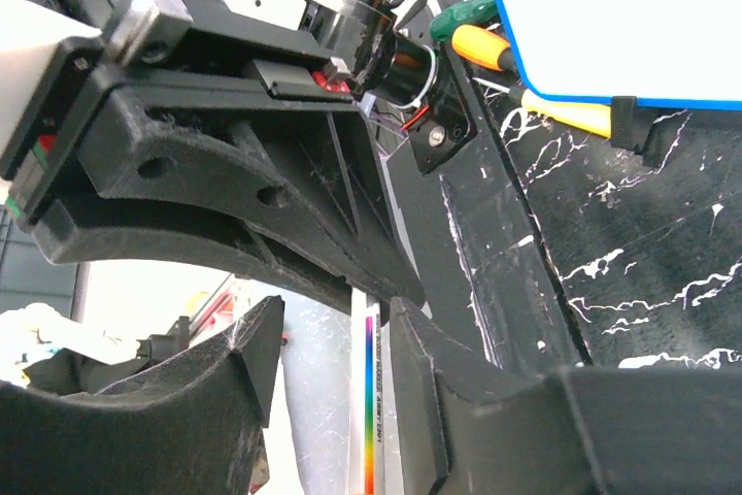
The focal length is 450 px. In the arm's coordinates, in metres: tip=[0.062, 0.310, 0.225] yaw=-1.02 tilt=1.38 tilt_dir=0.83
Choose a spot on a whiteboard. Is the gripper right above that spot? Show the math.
Whiteboard: pixel (685, 54)
Where the gripper would land: (362, 309)
Offset right in the image ≈ 0.080 m
Offset up in the image ≈ 0.130 m
Image right, in the arm's axes = (cos(yaw), sin(yaw)) = (cos(-1.02), sin(-1.02)) = (0.523, -0.852)
Image up, in the arm's axes = (-sin(yaw), cos(yaw)) = (0.852, 0.523)
Move = offset right × image right + offset up × image up = 0.080 × (0.523, -0.852) + 0.130 × (0.852, 0.523) = (0.153, 0.000) m
Goal = tip + move = (0.062, 0.310) + (0.153, 0.000) = (0.215, 0.310) m
Length of the move = √(0.153² + 0.000²) = 0.153 m
Lined up (within 0.02 m)? 0.153 ≥ 0.02, so no
